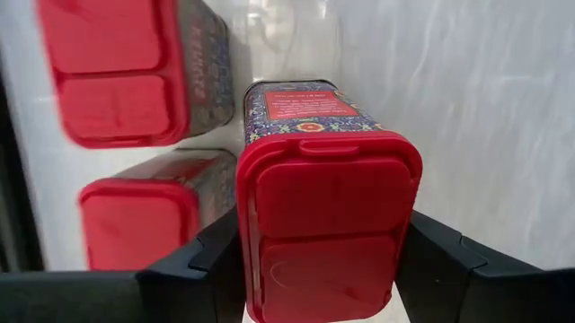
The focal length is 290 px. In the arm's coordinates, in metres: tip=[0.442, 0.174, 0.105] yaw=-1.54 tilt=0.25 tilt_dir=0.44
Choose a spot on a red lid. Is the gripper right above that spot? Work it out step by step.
Red lid: at (261, 270)
Where the gripper would land: (316, 215)
Error right in the picture ~ -0.014 m
Error up in the picture ~ -0.005 m
Picture right, in the arm's axes = (cos(yaw), sin(yaw)) = (cos(-1.54), sin(-1.54)) = (0.031, -1.000)
Picture up, in the arm's axes = (-sin(yaw), cos(yaw)) = (1.000, 0.031)
Move = error right * picture right + error up * picture up = -0.014 * (0.031, -1.000) + (-0.005) * (1.000, 0.031) = (-0.005, 0.014) m
New position = tip + move = (0.442, 0.174) + (-0.005, 0.014) = (0.437, 0.188) m
Length of the move = sqrt((-0.005)**2 + 0.014**2) = 0.015 m
Lined up (within 0.02 m)? 0.015 < 0.02, so yes
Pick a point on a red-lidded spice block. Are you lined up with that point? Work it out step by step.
Red-lidded spice block: at (328, 225)
Where the gripper would land: (316, 215)
Error right in the picture ~ 0.003 m
Error up in the picture ~ 0.008 m, after correcting for the viewing angle (in raw pixels, the point is below the landing spot)
Picture right, in the arm's axes = (cos(yaw), sin(yaw)) = (cos(-1.54), sin(-1.54)) = (0.031, -1.000)
Picture up, in the arm's axes = (-sin(yaw), cos(yaw)) = (1.000, 0.031)
Move = error right * picture right + error up * picture up = 0.003 * (0.031, -1.000) + 0.008 * (1.000, 0.031) = (0.008, -0.003) m
New position = tip + move = (0.442, 0.174) + (0.008, -0.003) = (0.450, 0.171) m
Length of the move = sqrt(0.008**2 + (-0.003)**2) = 0.009 m
Lined up (within 0.02 m)? 0.009 < 0.02, so yes
